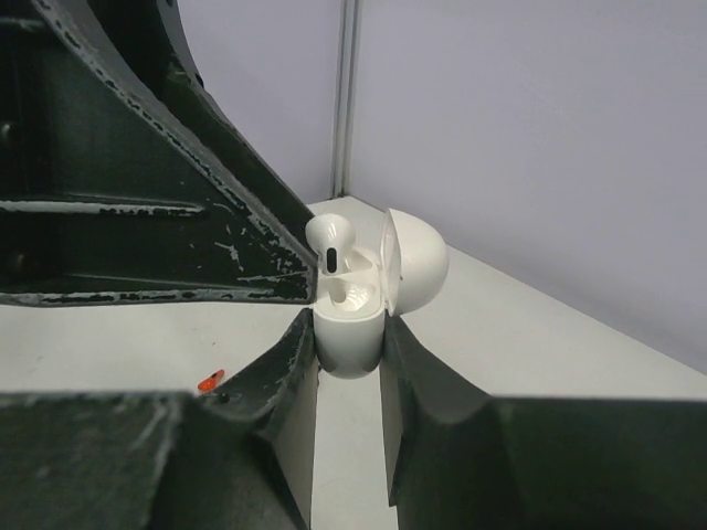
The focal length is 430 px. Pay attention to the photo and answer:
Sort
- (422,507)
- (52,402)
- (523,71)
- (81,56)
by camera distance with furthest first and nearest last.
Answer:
1. (523,71)
2. (81,56)
3. (422,507)
4. (52,402)

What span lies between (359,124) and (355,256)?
2.550ft

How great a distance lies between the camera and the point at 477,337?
20.02 inches

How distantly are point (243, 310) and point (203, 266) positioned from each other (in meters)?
0.415

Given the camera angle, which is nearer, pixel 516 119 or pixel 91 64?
pixel 91 64

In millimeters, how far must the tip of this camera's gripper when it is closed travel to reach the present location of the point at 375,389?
291

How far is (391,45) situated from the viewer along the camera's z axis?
747 mm

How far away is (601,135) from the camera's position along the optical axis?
528 mm

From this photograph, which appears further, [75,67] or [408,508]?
[75,67]

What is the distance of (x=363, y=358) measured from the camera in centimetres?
12.2

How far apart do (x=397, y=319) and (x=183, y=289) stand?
0.063 meters

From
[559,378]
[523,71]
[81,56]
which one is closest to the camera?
[81,56]

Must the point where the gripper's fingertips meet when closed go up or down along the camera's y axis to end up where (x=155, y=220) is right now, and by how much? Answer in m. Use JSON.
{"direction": "up", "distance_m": 0.030}

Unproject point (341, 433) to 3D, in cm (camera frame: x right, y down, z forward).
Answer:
(-1.2, 14.3, 37.2)

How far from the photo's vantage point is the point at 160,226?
0.111 meters

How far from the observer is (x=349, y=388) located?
42.0cm

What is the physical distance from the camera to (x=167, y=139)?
106 mm

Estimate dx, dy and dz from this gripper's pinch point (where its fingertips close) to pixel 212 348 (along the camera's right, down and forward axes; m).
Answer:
(-0.149, 0.067, 0.304)

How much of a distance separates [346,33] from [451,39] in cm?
23.6

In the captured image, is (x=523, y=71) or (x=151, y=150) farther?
(x=523, y=71)

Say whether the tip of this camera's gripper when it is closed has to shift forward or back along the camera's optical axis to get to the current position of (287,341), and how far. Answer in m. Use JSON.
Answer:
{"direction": "back", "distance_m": 0.038}

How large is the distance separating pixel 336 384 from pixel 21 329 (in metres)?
0.341

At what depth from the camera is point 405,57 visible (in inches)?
28.75

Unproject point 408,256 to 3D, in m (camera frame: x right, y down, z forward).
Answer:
(0.014, -0.003, 0.115)

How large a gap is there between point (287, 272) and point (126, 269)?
1.69 inches

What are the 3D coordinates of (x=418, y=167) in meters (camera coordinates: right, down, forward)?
(0.113, -0.181, 0.771)

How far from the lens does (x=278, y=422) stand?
2.52 inches
